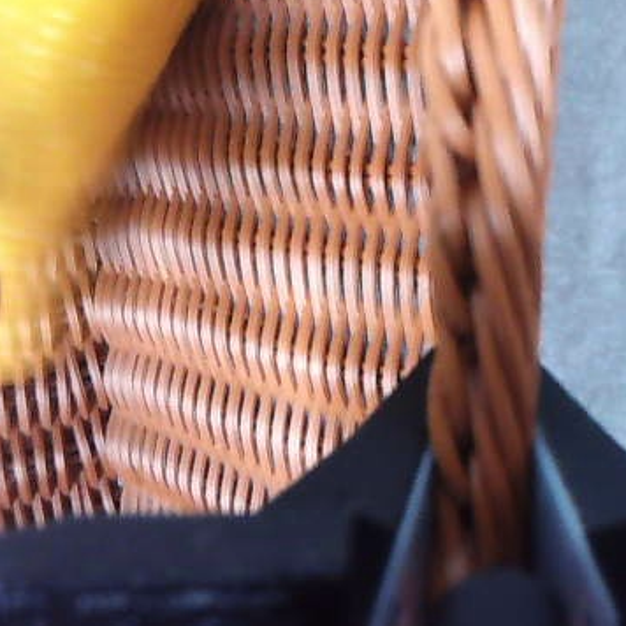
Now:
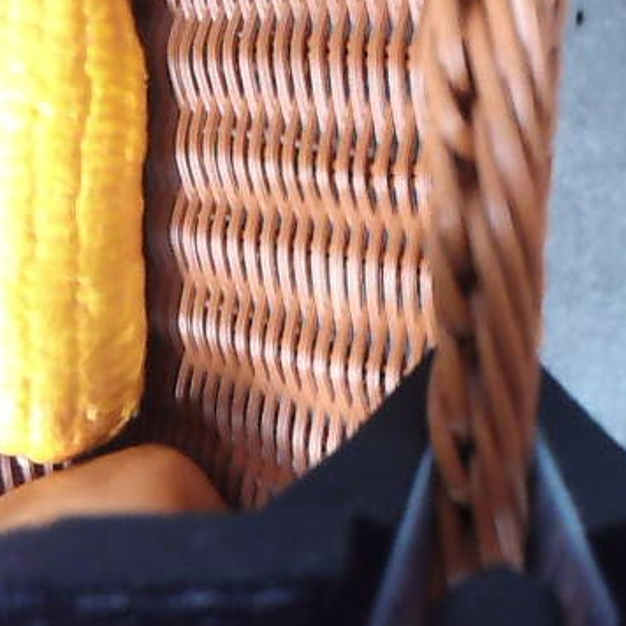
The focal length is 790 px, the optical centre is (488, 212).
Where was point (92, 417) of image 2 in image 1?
hidden
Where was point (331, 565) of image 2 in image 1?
on the gripper
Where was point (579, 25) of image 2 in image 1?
hidden
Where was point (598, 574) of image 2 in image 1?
on the gripper
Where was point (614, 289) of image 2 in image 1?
hidden
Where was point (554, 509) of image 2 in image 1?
on the gripper
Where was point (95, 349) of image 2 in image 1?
hidden
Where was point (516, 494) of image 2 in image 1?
on the gripper
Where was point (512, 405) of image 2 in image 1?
on the gripper
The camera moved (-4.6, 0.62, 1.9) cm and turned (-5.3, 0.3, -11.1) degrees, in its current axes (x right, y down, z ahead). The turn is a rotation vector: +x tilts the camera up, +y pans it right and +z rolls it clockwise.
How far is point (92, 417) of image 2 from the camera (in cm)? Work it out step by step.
Match in image 1: hidden, so can't triangulate
Depth by eye ≈ 20.0 cm
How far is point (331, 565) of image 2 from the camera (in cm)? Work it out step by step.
Match in image 1: it moves with the camera, so can't triangulate
Depth by eye ≈ 5.3 cm
